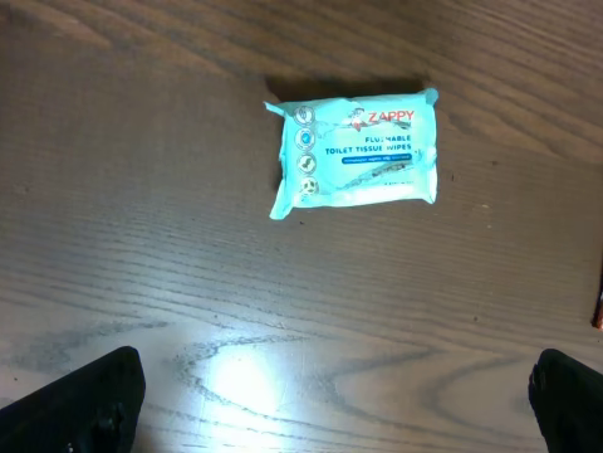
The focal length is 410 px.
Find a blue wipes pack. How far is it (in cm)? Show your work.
Position in the image: (358, 156)
Edges: (280, 160), (435, 146)
Span in the image = √((435 - 280)² + (160 - 146)²) = 156 px
True span ≈ 10.9 cm
Distance from the camera = focal length · true span / span in the image = 410 · 10.9 / 156 = 28.6 cm
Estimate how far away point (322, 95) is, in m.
0.293
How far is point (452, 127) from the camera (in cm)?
31.9
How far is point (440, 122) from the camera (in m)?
0.316
